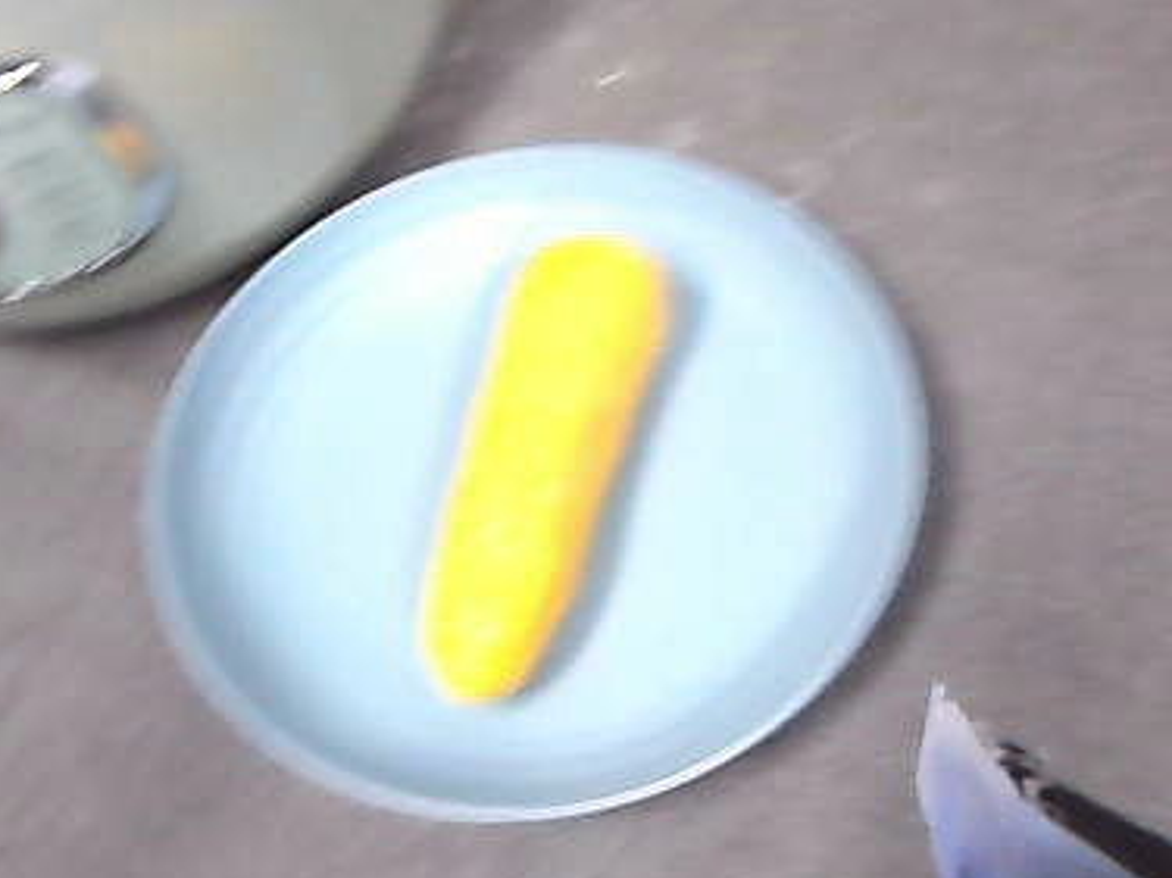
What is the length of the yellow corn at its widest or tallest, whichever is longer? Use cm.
I'd guess 12.7 cm.

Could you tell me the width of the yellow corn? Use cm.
3.7 cm, roughly.

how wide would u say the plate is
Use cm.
Something like 20.0 cm.

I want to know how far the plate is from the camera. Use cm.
Somewhere near 36.0 cm.

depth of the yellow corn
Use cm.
Estimated at 35.7 cm.

